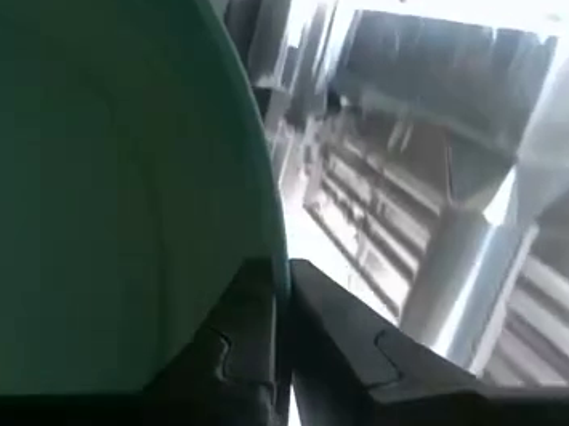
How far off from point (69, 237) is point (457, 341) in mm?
1827

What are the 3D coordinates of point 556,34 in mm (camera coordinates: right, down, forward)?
(800, -528, 1573)

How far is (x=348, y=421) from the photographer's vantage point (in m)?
0.06

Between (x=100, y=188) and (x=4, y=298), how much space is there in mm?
42

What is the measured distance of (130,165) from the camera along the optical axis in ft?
0.43

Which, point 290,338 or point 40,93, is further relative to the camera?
point 40,93

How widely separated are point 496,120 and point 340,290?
5.950ft

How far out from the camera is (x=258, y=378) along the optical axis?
0.06 m

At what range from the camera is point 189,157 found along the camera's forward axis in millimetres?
124

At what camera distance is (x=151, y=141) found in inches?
5.04

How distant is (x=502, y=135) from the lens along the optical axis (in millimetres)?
1709

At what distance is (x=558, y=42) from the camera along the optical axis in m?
1.56

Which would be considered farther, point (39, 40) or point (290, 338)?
point (39, 40)

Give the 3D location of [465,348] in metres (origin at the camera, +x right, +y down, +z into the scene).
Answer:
(0.598, 0.449, 1.805)

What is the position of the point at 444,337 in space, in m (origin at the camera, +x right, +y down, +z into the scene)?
(0.530, 0.413, 1.803)

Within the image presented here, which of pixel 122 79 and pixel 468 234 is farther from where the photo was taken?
pixel 468 234

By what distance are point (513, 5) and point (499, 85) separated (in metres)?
0.27

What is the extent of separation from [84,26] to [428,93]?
2.12 m

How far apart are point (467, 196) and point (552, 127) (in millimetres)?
334

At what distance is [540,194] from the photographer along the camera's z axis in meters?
1.69

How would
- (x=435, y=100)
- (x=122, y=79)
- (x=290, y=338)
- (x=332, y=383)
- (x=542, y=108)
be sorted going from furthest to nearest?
1. (x=435, y=100)
2. (x=542, y=108)
3. (x=122, y=79)
4. (x=290, y=338)
5. (x=332, y=383)

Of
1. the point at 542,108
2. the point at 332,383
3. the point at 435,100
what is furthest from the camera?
the point at 435,100

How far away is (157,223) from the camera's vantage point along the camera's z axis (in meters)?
0.13
